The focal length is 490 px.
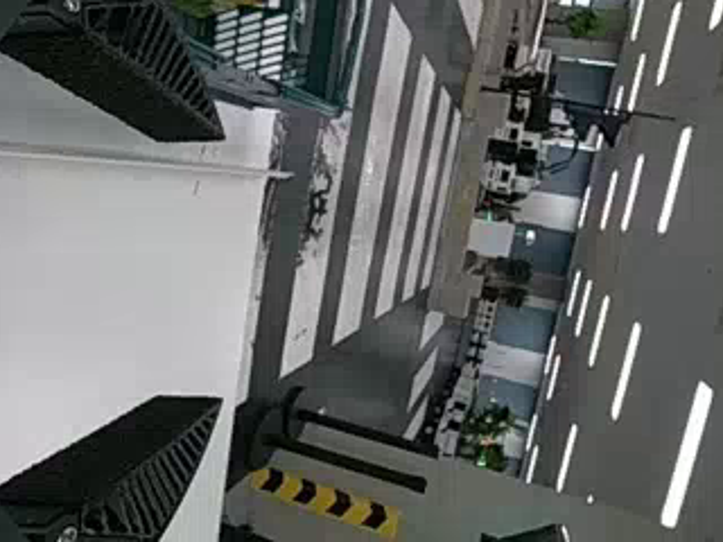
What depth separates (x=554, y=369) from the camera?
1210.8 cm

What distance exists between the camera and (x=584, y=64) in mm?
13316

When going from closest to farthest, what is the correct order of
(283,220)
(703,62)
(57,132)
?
1. (57,132)
2. (283,220)
3. (703,62)

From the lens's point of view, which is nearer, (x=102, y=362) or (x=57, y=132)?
(x=57, y=132)

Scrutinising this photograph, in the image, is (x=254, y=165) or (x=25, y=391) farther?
(x=254, y=165)

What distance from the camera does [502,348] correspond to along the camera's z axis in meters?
14.720

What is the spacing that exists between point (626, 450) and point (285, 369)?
14.557 feet

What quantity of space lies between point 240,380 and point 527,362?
1353.0cm

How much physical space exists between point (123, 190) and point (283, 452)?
2588 millimetres

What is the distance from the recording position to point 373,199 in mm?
3559

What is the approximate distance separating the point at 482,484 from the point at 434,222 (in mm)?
3611

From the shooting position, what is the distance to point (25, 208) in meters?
0.370

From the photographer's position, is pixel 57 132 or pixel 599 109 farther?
pixel 599 109

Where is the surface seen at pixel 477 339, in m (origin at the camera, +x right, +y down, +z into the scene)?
(3.594, 2.121, 14.858)

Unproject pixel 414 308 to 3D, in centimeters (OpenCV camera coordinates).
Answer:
(65.0, 44.9, 588.4)

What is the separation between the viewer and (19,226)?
0.369 m

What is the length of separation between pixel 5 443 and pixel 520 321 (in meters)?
15.142

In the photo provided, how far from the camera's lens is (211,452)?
0.672m

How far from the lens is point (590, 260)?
10.488 meters

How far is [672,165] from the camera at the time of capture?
19.155 feet

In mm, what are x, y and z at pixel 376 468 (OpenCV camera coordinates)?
(76, 974, 2410)

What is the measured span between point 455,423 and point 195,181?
10.113 m

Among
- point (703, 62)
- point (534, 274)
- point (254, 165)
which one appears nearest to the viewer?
point (254, 165)
